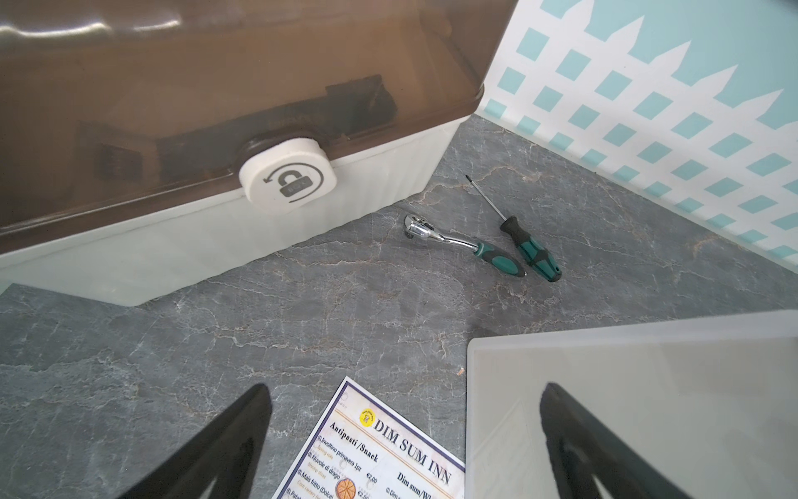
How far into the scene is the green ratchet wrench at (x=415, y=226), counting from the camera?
Estimated at 307 mm.
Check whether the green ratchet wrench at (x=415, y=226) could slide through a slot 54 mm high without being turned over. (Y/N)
Y.
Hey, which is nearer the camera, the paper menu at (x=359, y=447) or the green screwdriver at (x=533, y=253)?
It looks like the paper menu is nearer.
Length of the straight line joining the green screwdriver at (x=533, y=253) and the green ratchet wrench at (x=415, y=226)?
Estimated: 144 mm.
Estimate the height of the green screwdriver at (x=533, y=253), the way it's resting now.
Its top is 24 mm up.
